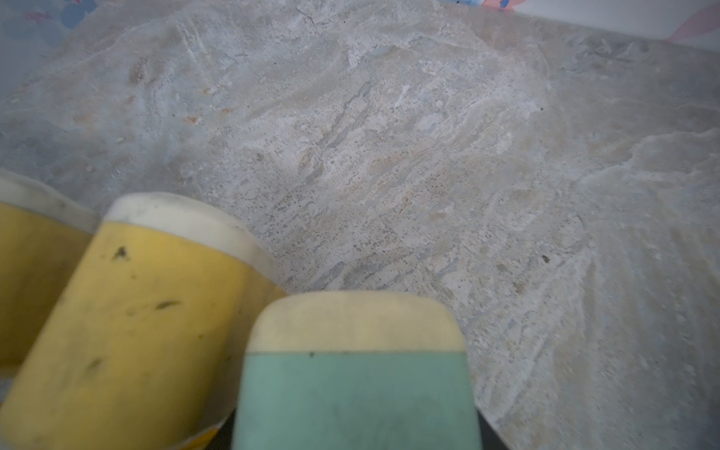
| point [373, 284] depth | 5.9 in. |
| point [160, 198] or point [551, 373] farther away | Point [551, 373]. |
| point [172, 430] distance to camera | 2.5 in. |
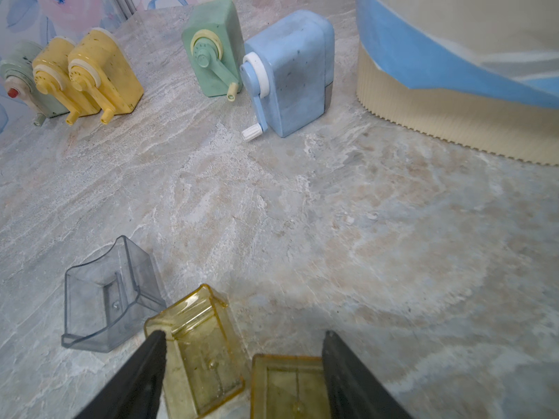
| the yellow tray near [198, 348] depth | 6.2 in. |
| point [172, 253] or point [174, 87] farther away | Point [174, 87]. |
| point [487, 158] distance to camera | 8.3 in. |
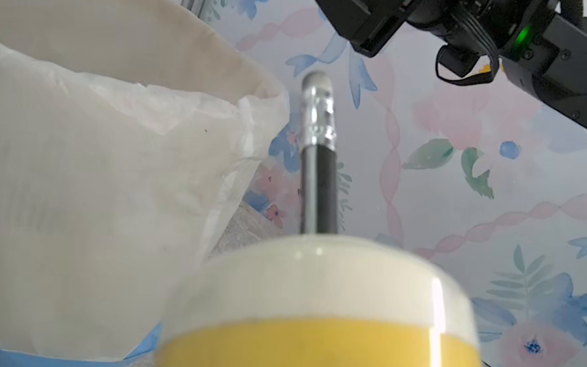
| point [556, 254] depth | 26.7 in. |
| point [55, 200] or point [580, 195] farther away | Point [580, 195]. |
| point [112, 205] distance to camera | 10.7 in. |
